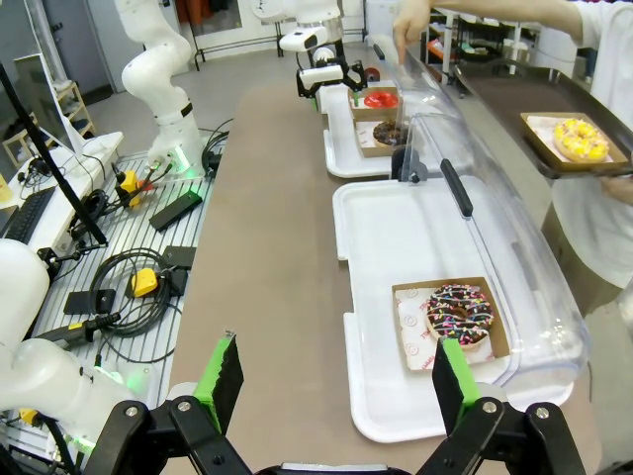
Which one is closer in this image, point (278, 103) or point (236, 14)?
point (278, 103)

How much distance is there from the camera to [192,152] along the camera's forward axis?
3.329ft

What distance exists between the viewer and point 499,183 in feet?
1.354

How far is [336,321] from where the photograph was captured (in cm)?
51.0

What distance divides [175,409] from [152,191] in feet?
3.452

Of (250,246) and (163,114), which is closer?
(250,246)

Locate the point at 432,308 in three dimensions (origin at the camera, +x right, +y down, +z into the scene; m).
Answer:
(0.150, 0.085, 0.464)

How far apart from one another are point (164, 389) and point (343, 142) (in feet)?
2.116

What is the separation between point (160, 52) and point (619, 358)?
2112 millimetres

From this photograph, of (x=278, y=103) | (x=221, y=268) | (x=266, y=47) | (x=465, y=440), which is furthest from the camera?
(x=266, y=47)

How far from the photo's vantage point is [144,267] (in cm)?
79.8

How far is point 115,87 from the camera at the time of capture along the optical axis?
3.592m

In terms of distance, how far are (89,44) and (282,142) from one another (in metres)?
4.086

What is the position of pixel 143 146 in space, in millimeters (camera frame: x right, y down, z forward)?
(-1442, -795, 2599)

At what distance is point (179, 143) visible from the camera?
981 mm

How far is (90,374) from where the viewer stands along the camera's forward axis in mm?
472

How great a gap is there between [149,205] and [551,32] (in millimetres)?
3456

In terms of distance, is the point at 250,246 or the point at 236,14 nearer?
the point at 250,246

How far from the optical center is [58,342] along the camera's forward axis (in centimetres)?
63.6

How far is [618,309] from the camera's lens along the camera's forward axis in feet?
4.473

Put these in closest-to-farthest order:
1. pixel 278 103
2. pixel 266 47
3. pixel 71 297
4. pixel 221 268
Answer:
pixel 221 268, pixel 71 297, pixel 278 103, pixel 266 47

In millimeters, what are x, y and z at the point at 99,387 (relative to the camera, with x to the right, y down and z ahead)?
(-365, 234, 479)

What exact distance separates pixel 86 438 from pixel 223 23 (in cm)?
445.6
